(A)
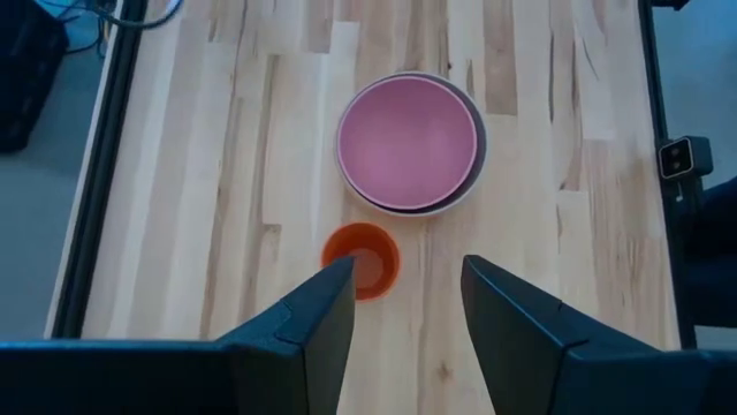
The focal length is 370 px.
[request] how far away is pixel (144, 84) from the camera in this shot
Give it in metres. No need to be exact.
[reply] Measured from the camera, pixel (144, 84) is 0.51 metres away.
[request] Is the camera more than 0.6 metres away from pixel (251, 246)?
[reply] no
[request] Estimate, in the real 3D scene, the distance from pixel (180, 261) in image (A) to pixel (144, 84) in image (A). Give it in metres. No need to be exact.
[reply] In the real scene, pixel (180, 261) in image (A) and pixel (144, 84) in image (A) are separated by 0.25 metres, point to point.
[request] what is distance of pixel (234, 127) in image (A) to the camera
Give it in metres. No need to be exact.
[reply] Measured from the camera, pixel (234, 127) in image (A) is 0.50 metres away.
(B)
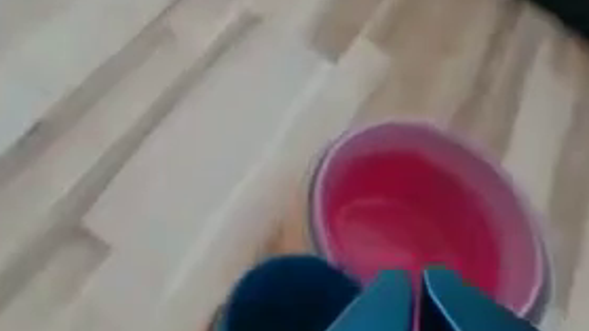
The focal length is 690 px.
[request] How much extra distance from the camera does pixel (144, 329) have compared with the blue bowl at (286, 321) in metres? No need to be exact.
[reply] The camera's distance to pixel (144, 329) is greater than its distance to the blue bowl at (286, 321) by 0.08 metres.
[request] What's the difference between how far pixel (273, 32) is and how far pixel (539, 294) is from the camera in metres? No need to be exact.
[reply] Subtracting the depth of pixel (539, 294) from that of pixel (273, 32) gives 0.19 metres.
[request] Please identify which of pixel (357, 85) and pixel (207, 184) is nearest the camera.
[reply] Looking at pixel (357, 85) and pixel (207, 184), the camera sits closer to pixel (207, 184).
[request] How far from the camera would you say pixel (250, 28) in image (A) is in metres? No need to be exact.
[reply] The camera sees pixel (250, 28) in image (A) at a depth of 0.54 metres.
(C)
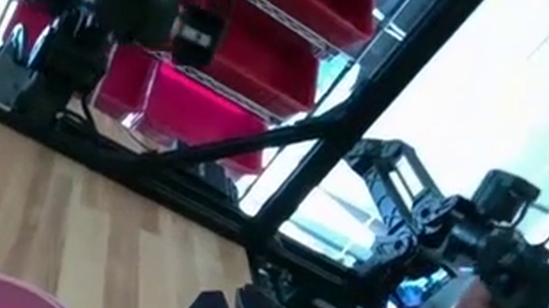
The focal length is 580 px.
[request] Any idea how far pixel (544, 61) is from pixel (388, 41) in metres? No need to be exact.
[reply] The real-world distance between pixel (544, 61) and pixel (388, 41) is approximately 2.55 metres.
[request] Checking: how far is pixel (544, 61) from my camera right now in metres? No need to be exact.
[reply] The distance from the camera to pixel (544, 61) is 3.12 metres.
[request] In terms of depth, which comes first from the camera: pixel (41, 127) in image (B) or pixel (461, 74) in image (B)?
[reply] Comparing how far pixel (41, 127) in image (B) and pixel (461, 74) in image (B) are from the camera, the nearer is pixel (41, 127) in image (B).
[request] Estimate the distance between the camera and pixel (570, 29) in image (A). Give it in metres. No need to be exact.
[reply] Pixel (570, 29) in image (A) has a depth from the camera of 0.54 metres.
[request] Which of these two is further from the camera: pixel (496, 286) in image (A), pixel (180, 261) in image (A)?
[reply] Of pixel (496, 286) in image (A) and pixel (180, 261) in image (A), the camera is farther from pixel (180, 261) in image (A).
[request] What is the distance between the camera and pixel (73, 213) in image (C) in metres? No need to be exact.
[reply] From the look of it, pixel (73, 213) in image (C) is 0.66 metres from the camera.
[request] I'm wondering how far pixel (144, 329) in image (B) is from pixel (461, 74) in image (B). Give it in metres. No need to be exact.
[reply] The vector from pixel (461, 74) in image (B) to pixel (144, 329) in image (B) has a length of 0.40 metres.
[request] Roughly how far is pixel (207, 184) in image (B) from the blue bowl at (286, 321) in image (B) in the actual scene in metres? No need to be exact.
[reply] The distance separating pixel (207, 184) in image (B) and the blue bowl at (286, 321) in image (B) is roughly 0.18 metres.
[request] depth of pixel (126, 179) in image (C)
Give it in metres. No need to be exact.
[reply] The camera is separated from pixel (126, 179) in image (C) by 0.80 metres.
